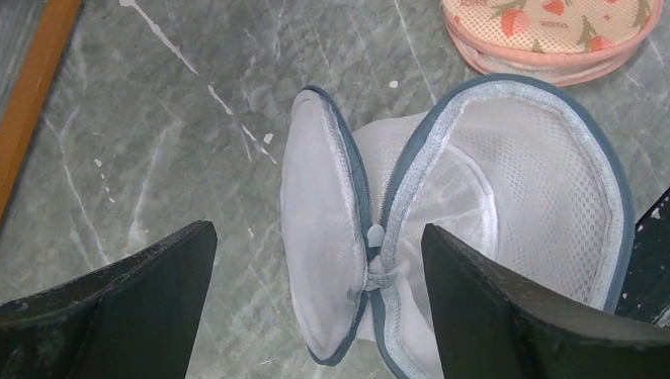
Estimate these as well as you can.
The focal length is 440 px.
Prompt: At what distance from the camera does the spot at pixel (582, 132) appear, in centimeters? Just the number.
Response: 23.4

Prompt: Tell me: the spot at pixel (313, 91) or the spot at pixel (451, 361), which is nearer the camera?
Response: spot at pixel (451, 361)

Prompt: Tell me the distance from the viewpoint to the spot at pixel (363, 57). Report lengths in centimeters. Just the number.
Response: 36.0

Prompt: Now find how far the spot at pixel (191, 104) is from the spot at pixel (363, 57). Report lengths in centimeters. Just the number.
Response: 14.4

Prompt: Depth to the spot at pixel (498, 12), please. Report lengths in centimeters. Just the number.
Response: 33.7

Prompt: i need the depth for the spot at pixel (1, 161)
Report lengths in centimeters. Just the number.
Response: 30.0

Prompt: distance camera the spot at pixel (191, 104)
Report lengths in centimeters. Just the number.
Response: 34.1

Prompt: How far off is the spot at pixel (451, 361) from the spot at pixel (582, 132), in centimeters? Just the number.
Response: 17.7

